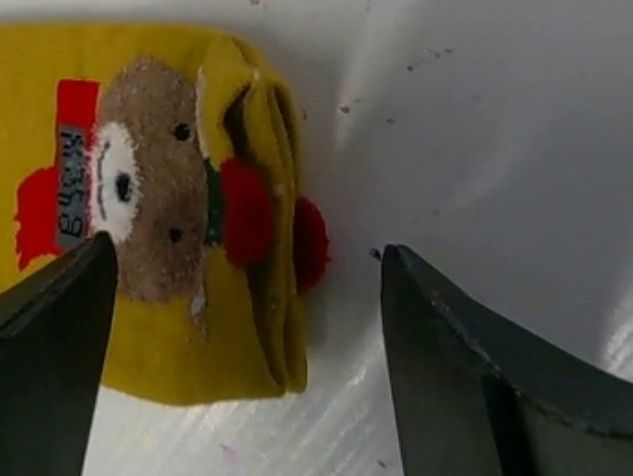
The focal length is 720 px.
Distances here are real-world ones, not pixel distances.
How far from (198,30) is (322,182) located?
43 mm

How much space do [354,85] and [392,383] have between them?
0.205 ft

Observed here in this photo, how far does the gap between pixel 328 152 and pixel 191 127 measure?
0.031 meters

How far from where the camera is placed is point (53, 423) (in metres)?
0.111

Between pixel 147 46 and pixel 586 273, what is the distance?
10.3cm

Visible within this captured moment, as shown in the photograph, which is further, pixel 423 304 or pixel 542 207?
pixel 542 207

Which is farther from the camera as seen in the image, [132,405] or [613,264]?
[132,405]

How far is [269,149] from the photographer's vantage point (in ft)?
0.446

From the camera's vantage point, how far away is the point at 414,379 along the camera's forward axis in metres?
0.118

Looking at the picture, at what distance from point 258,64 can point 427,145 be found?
3.9cm

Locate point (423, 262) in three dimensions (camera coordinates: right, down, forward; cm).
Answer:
(1.9, 0.4, 13.2)

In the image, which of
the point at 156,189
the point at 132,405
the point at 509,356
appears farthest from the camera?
the point at 132,405

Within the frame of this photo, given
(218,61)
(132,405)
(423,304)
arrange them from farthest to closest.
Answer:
(132,405) → (218,61) → (423,304)

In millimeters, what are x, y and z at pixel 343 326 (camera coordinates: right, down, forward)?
(6, 20, 165)

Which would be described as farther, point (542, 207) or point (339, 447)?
point (339, 447)

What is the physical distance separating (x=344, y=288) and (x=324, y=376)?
0.071ft

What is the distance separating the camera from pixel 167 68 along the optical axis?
0.150 m

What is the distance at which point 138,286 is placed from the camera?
0.164 m

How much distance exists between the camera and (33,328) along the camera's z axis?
0.100 m

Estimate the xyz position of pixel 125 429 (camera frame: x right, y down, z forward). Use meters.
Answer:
(-0.050, 0.049, 0.187)

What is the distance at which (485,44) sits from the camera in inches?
5.68

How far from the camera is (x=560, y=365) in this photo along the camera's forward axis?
0.292ft

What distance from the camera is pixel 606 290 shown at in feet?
0.482
